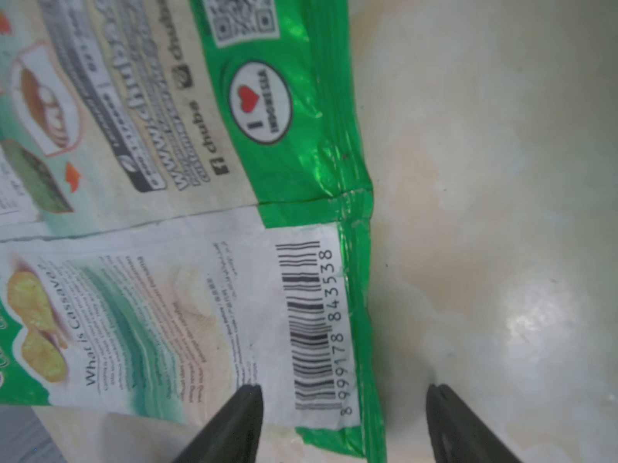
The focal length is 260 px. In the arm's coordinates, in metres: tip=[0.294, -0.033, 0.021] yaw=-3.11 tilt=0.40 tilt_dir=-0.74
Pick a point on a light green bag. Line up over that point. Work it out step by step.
Light green bag: at (181, 281)
Going straight down, the gripper lands at: (340, 377)
Gap right in the picture: about -0.070 m
Gap up in the picture: about 0.031 m
Picture right, in the arm's axes = (cos(yaw), sin(yaw)) = (cos(-3.11), sin(-3.11)) = (-1.000, -0.032)
Picture up, in the arm's axes = (-sin(yaw), cos(yaw)) = (0.032, -1.000)
Move = gap right * picture right + gap up * picture up = -0.070 * (-1.000, -0.032) + 0.031 * (0.032, -1.000) = (0.071, -0.029) m
Goal = tip + move = (0.294, -0.033) + (0.071, -0.029) = (0.365, -0.062) m
Length of the move = sqrt(0.071^2 + (-0.029)^2) = 0.077 m
Lined up before the move (within 0.02 m)? 0.077 >= 0.02, so no
